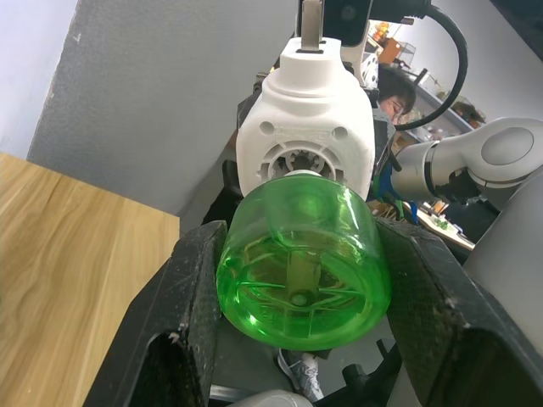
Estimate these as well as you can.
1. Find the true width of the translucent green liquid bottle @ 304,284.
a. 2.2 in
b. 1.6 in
b.
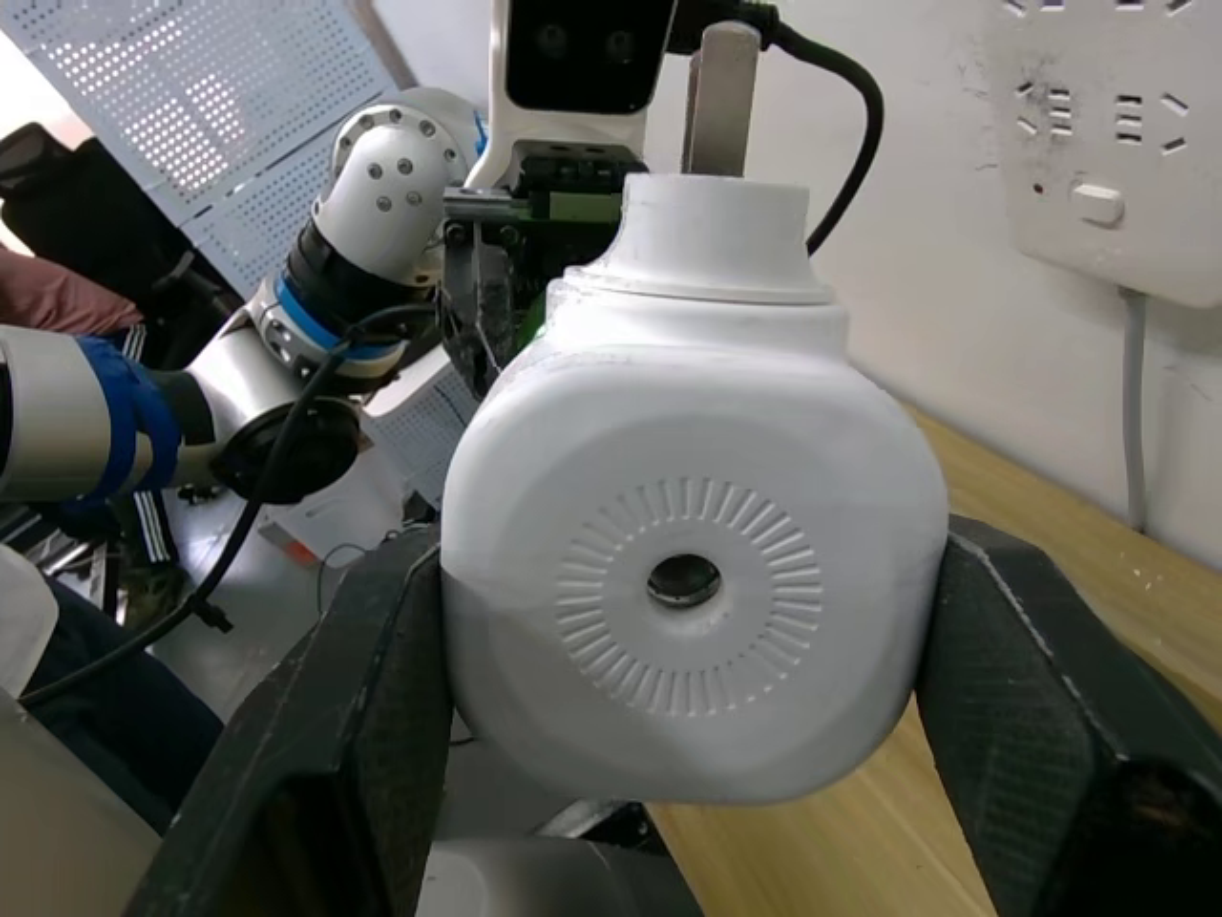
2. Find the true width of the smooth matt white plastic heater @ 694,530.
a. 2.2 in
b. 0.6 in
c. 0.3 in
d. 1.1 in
a.
